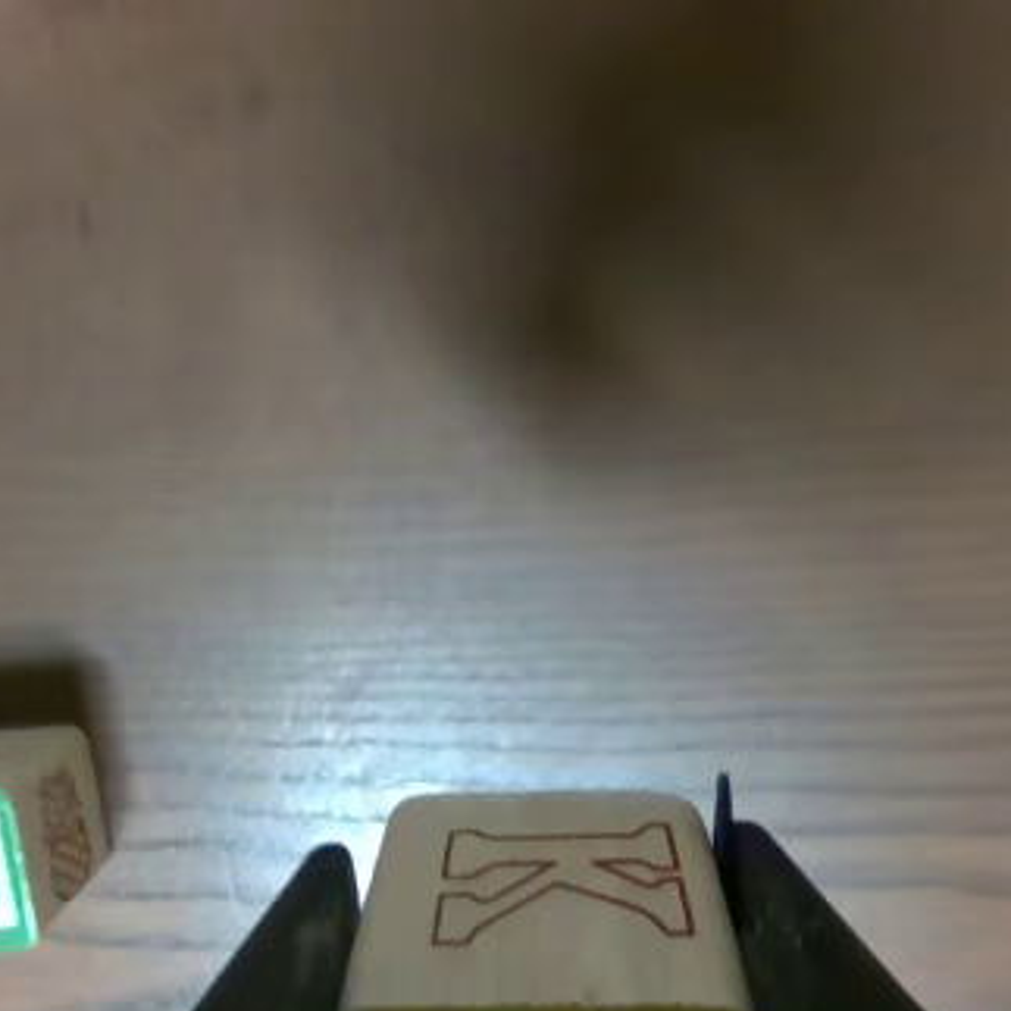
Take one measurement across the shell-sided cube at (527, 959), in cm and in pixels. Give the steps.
True size ≈ 2.8 cm
Edges: (352, 959), (737, 959)
Size in pixels = 737 - 352 = 385 px
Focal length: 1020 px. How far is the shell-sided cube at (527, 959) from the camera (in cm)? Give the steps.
Depth = focal length · true size / size in pixels = 1020 · 2.8 / 385 = 7.4 cm
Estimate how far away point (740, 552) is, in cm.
18.5
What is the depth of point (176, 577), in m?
0.191
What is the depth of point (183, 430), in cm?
18.6
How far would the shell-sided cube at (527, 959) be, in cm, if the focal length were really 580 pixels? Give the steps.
Depth = focal length · true size / size in pixels = 580 · 2.8 / 385 = 4.2 cm
